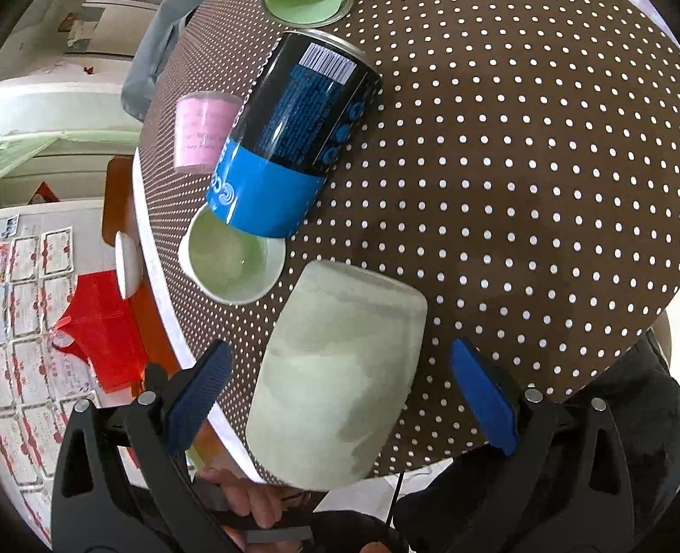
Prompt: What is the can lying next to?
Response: The can is next to a small pink cup and a white cup.

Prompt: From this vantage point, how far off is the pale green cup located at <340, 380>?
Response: About 10.5 cm.

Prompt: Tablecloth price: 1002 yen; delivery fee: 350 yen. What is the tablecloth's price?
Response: 1002 yen

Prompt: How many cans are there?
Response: one

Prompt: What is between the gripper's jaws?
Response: a pale grey-green rounded object

